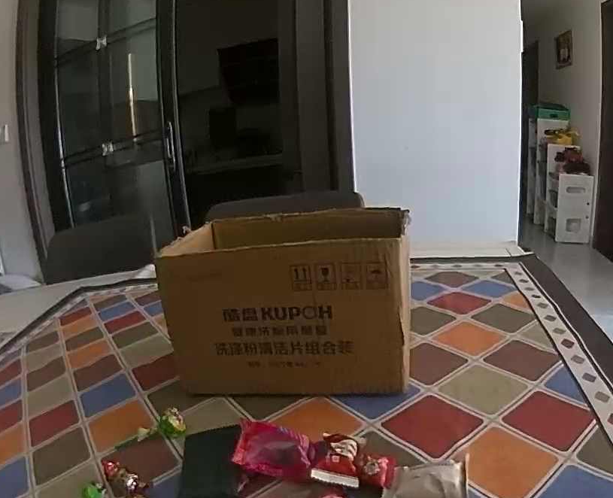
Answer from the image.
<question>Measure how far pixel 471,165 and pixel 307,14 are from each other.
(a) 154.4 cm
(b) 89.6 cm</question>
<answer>(b)</answer>
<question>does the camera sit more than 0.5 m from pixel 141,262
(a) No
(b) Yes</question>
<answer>(b)</answer>
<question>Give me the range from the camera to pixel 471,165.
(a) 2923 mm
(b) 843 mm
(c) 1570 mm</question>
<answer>(c)</answer>
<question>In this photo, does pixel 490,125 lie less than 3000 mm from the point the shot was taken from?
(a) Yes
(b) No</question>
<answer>(a)</answer>
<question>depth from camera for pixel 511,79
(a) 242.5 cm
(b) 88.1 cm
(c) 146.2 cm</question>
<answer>(c)</answer>
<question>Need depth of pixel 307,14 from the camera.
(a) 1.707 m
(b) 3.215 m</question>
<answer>(a)</answer>
